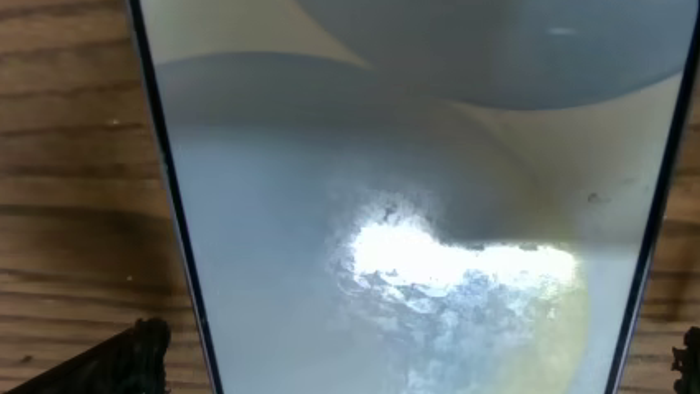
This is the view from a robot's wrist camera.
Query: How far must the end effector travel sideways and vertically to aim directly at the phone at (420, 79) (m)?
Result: Left 0.001 m, up 0.051 m
